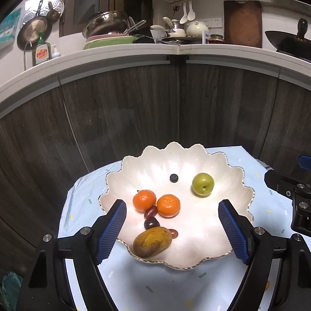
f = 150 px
30 mm of clearance, enough for the green apple seen at (x=202, y=184)?
Answer:
no
i need the depth for the green apple seen at (x=202, y=184)
Answer:
Approximately 291 mm.
Could you estimate how far the white scalloped bowl seen at (x=235, y=198) is from the camera?
Answer:
Roughly 269 mm from the viewpoint.
